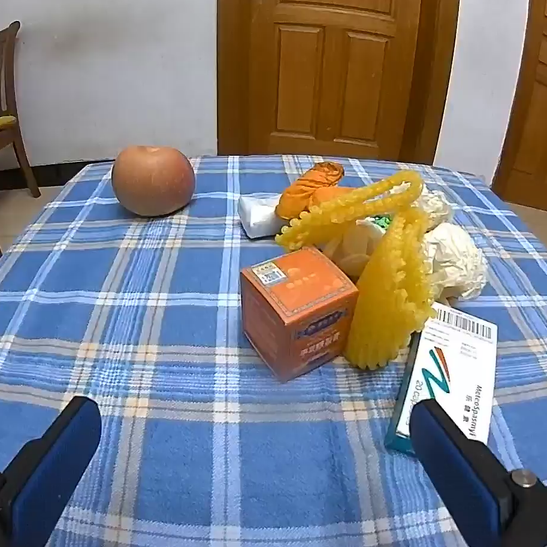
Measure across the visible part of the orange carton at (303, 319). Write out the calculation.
Physical size ≈ 6.3 cm
Opposite edges: (281, 255), (319, 366)
Size in the image = √((319 - 281)² + (366 - 255)²) = 117 px
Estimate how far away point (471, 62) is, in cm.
113.7
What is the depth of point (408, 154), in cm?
157.4
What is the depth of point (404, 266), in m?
0.156
